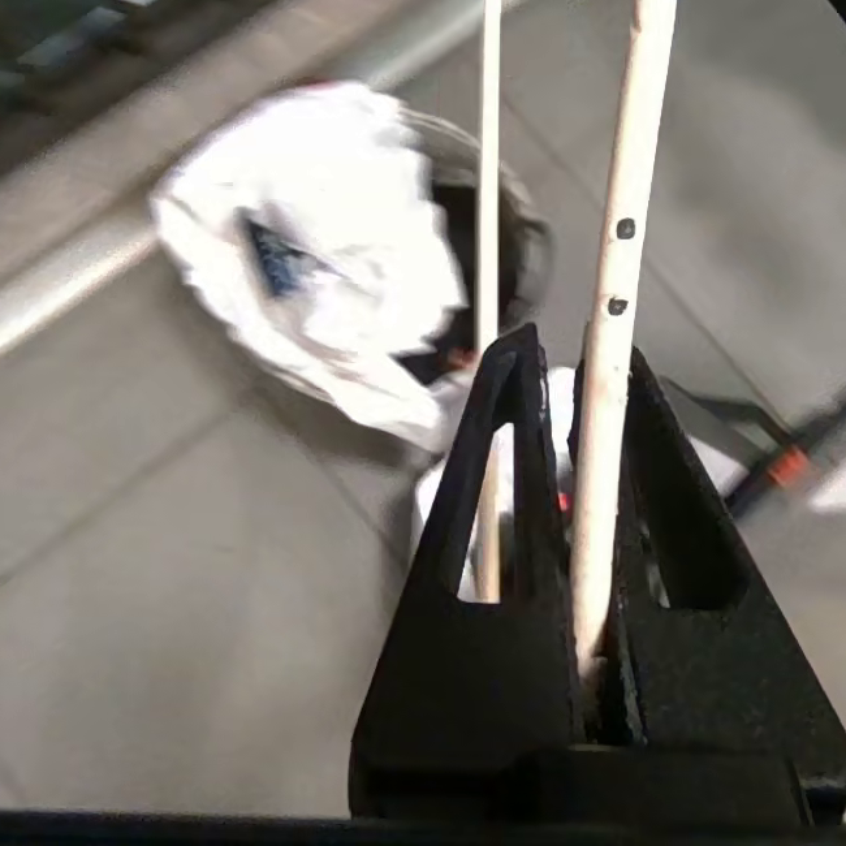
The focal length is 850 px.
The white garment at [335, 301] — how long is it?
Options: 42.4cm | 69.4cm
42.4cm
